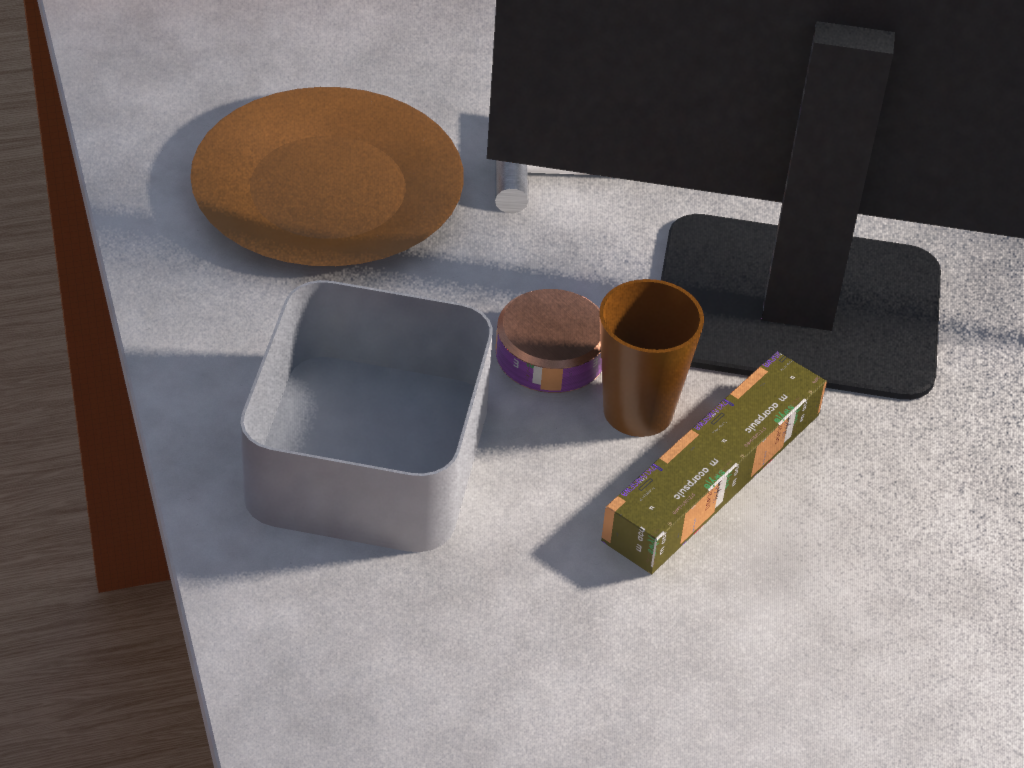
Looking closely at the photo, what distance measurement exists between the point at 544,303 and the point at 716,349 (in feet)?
0.45

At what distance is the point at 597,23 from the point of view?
1605mm

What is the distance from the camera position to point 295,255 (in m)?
1.76

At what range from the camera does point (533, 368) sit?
5.497 ft

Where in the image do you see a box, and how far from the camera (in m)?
(712, 462), 1.604 m

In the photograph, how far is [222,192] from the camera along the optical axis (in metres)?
1.81

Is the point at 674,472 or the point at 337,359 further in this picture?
the point at 337,359

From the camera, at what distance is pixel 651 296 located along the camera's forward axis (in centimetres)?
164.8

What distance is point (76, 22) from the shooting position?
1.98 m

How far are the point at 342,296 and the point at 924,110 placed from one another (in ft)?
1.45

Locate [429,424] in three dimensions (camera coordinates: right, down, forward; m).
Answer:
(-0.061, 0.030, 1.663)

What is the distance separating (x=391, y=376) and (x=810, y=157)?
1.155 ft

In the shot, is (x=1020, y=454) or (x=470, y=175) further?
(x=470, y=175)

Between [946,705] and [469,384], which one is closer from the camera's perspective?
[946,705]

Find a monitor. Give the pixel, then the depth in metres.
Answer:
[792,139], 1.651 metres

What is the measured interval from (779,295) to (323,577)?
0.43 m

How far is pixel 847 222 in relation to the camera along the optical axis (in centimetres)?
166.5

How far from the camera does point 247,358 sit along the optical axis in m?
1.70

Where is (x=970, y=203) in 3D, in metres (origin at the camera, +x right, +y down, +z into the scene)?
(0.340, -0.134, 1.667)
